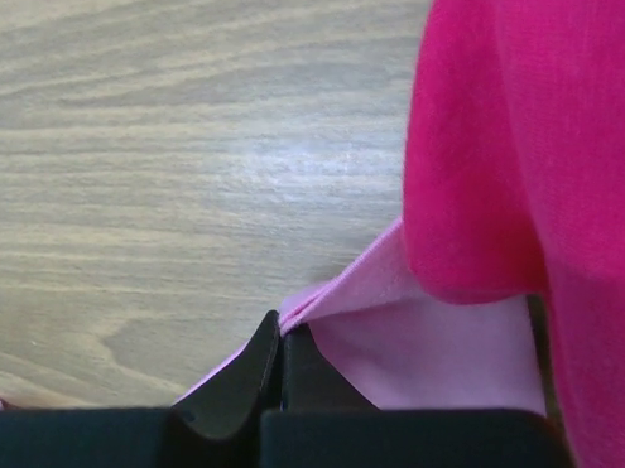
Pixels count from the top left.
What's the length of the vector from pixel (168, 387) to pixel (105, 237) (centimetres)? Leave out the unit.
6.4

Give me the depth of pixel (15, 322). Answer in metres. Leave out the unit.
0.228

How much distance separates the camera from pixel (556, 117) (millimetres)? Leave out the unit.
64

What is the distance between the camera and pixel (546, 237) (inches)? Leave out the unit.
2.7

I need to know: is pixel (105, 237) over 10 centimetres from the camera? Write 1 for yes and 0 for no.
1

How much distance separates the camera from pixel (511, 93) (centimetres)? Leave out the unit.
7.0

